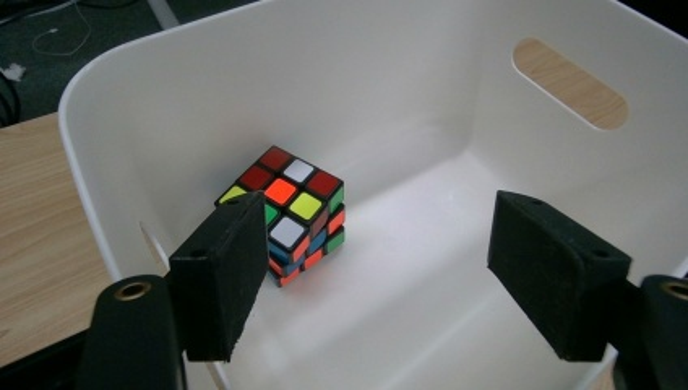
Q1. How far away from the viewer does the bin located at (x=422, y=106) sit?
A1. Its depth is about 11.8 in.

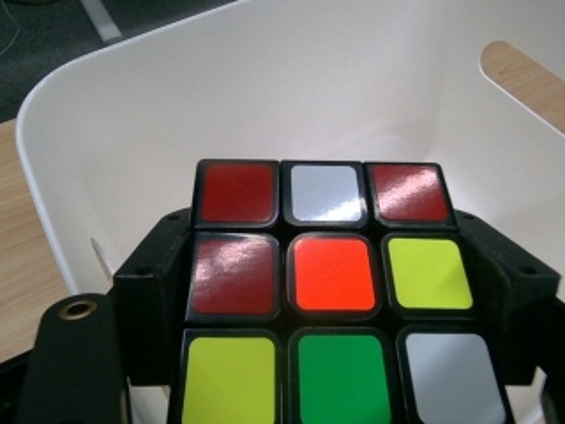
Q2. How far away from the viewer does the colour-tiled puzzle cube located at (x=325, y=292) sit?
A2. Its depth is about 3.1 in.

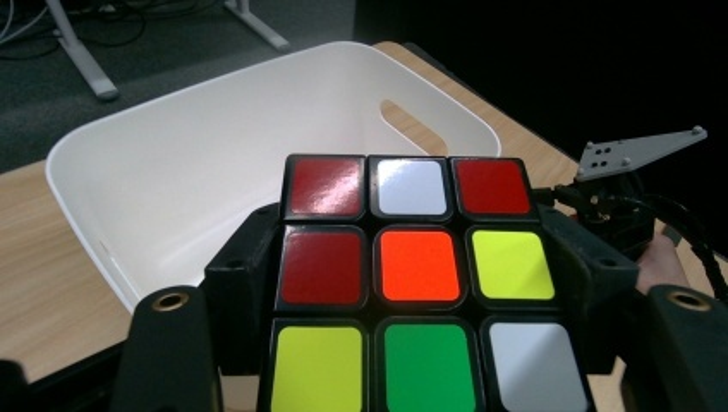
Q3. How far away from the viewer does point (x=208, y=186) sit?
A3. Its depth is about 12.7 in.

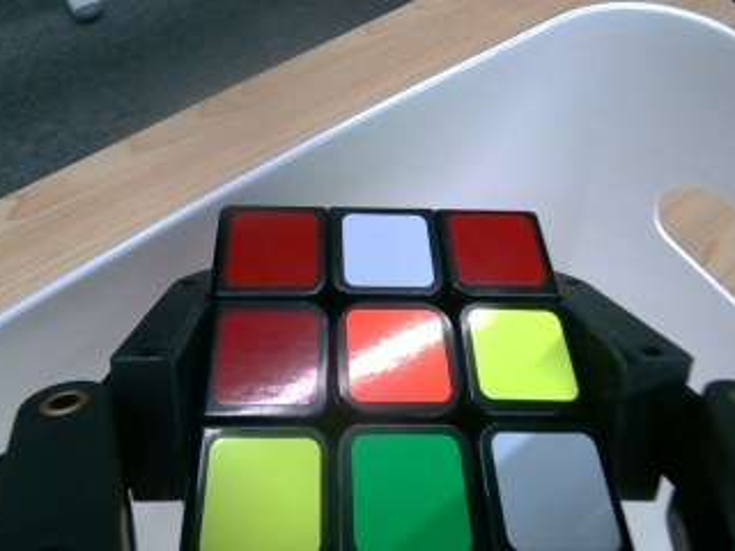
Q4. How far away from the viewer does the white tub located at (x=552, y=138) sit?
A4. Its depth is about 6.7 in.

